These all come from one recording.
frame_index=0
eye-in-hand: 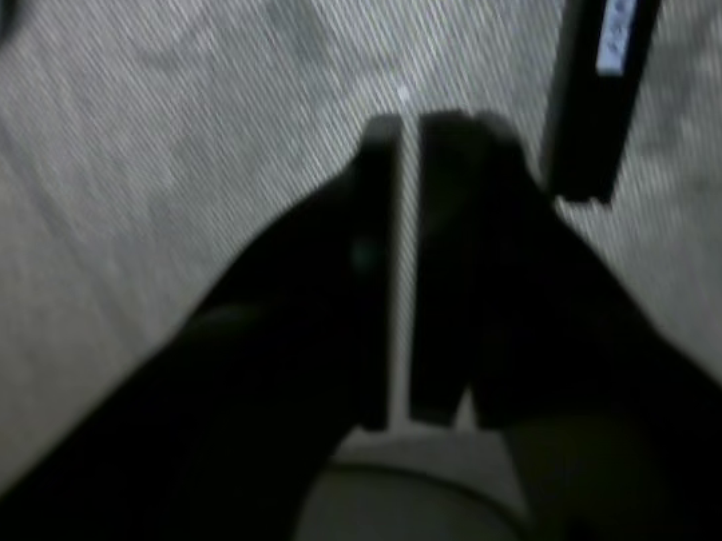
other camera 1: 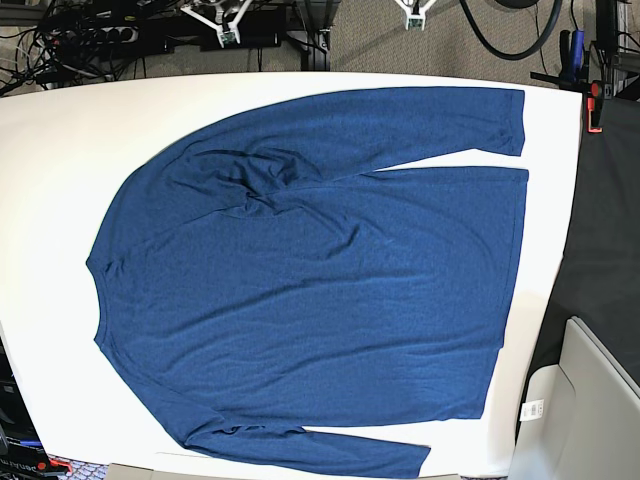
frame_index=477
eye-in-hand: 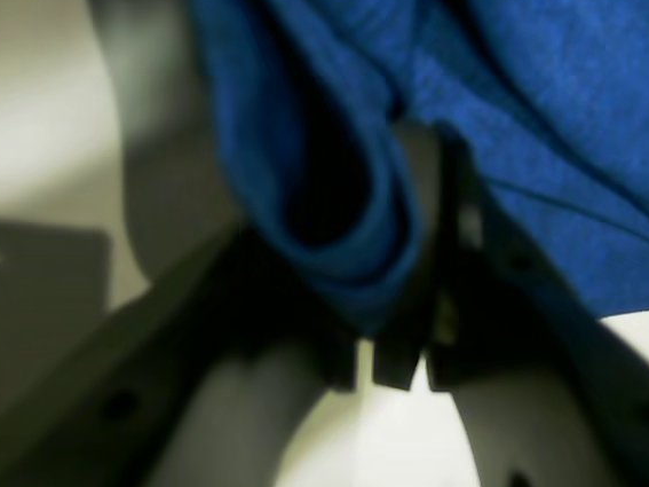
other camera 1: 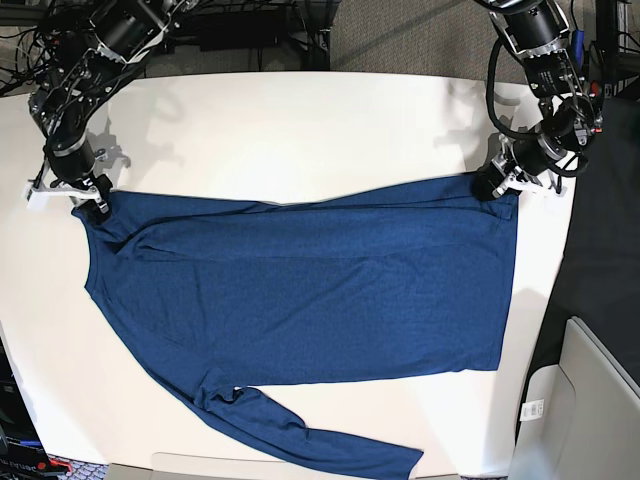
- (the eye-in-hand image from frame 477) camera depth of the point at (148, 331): 7.6 centimetres
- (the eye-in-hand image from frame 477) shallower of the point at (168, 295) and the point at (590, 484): The point at (590, 484)
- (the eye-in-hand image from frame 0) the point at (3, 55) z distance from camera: 71.1 centimetres
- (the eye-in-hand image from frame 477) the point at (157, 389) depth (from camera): 6.8 centimetres
